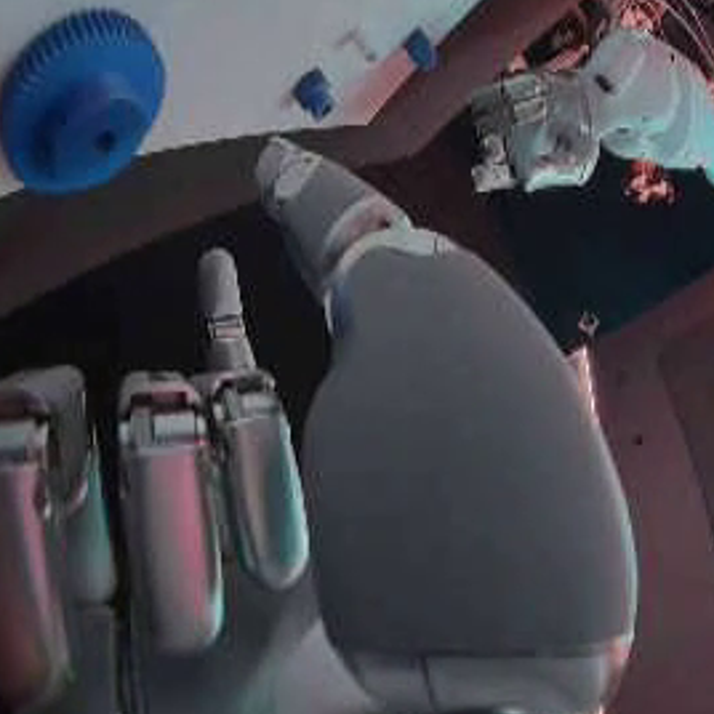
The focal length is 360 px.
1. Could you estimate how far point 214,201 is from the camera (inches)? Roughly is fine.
10 in
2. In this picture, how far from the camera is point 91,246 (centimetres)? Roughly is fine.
17 cm
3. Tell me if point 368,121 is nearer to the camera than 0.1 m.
No
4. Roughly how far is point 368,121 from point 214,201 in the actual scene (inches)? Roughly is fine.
7 in
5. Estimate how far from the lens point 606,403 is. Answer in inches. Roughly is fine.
78 in
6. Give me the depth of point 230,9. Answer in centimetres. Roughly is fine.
11 cm
